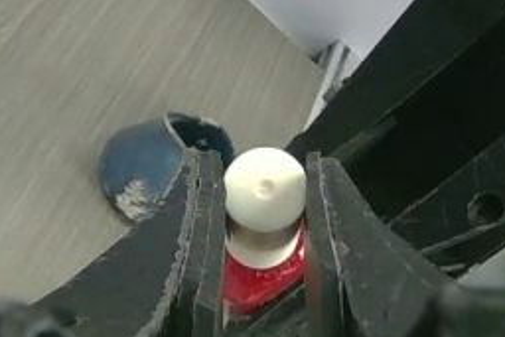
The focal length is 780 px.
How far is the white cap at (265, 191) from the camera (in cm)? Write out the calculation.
Real size ~ 1.4 cm
Endpoints: (265, 148), (265, 231)
Apparent size = 231 - 148 = 83 px
Distance from the camera = focal length * real size / apparent size = 780 * 1.4 / 83 = 13.2 cm
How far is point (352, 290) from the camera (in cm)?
7.9
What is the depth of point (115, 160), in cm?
62.3
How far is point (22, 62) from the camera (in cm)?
62.5
